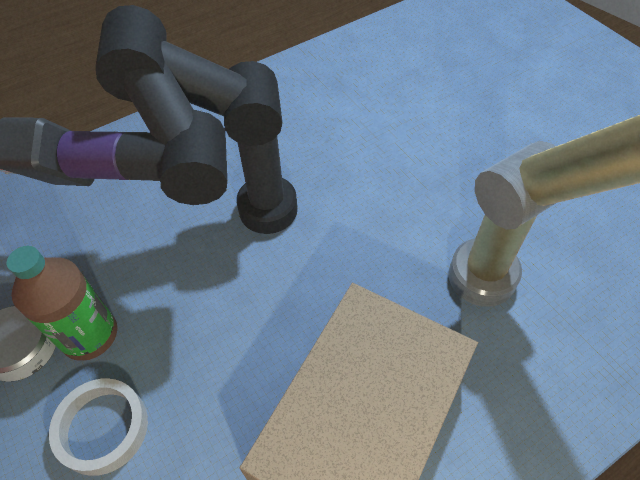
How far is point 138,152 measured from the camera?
515mm

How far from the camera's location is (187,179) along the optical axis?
1.647ft

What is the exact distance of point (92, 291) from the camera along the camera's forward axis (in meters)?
0.60

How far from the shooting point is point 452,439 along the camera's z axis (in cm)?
58.8

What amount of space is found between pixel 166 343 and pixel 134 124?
386mm

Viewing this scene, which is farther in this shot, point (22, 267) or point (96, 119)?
point (96, 119)

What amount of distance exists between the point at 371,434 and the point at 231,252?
1.044ft

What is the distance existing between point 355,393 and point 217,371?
0.606ft

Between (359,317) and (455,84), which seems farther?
(455,84)

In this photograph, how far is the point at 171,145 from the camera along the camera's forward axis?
50.1 cm

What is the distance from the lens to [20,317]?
63.9cm

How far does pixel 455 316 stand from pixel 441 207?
0.549 feet

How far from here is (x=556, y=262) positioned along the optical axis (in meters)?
0.71

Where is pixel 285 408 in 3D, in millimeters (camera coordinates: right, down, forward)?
(-33, 161, 524)

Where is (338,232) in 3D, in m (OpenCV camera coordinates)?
(0.025, -0.010, 0.741)

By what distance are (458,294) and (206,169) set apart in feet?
1.17

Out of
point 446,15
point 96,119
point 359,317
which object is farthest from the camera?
point 96,119

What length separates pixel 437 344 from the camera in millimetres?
558

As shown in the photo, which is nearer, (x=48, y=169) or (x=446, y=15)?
(x=48, y=169)

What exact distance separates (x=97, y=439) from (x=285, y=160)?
44.4 centimetres

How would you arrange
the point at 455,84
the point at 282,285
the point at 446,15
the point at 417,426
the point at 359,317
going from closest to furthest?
the point at 417,426 → the point at 359,317 → the point at 282,285 → the point at 455,84 → the point at 446,15

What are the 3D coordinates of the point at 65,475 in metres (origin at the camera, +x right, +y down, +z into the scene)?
(-0.266, 0.247, 0.574)

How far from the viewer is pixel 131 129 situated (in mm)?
858
